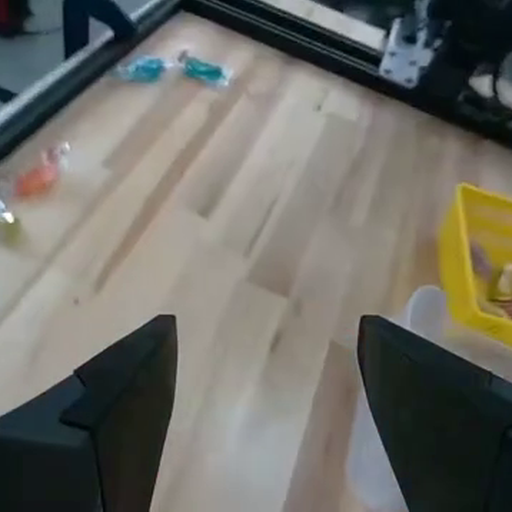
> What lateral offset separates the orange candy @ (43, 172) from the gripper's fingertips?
17.3 cm left to line up with the orange candy @ (43, 172).
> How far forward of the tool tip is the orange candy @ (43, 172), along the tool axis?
The orange candy @ (43, 172) is 30.1 cm ahead.
